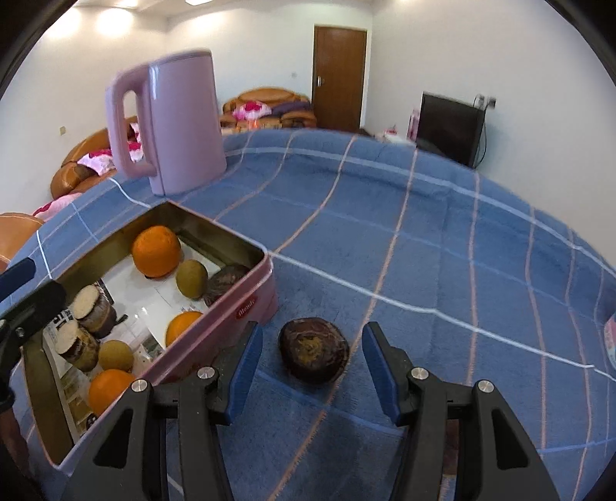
The spot at (355, 113) sits 351cm from the camera.
The depth gap between the spot at (317, 276) and the farther spot at (456, 240) is 4cm.
Between the spot at (258, 305) and the spot at (177, 265), the one more in the foreground is the spot at (258, 305).
In camera coordinates, the spot at (342, 168) has a depth of 28cm.
Relative to the camera, the spot at (200, 234) sits at a depth of 19cm.
The direct distance between the spot at (258, 305) and the spot at (355, 113) works out to 440cm.
